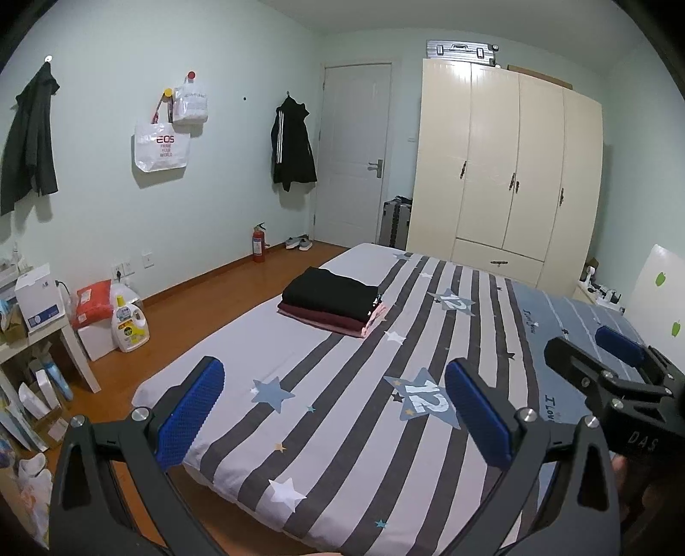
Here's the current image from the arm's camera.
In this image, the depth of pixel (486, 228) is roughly 1.73m.
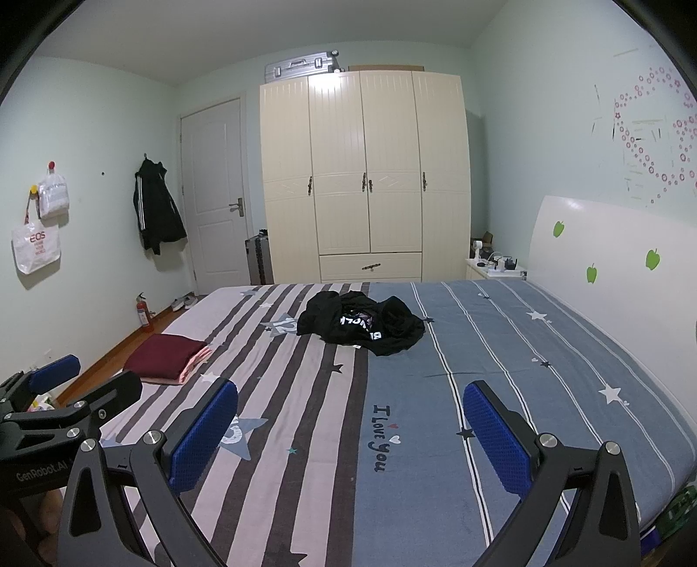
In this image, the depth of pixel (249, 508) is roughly 0.36m.
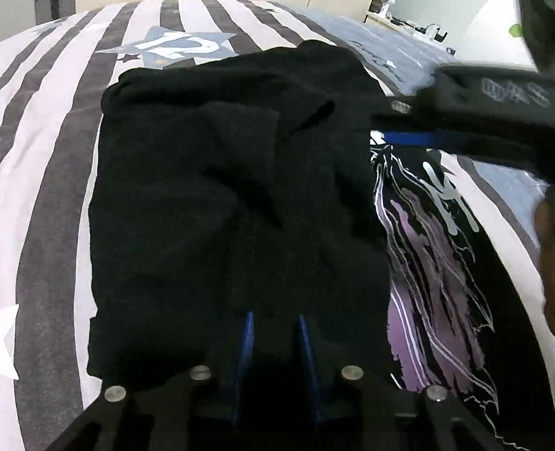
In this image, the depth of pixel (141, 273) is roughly 0.11m.
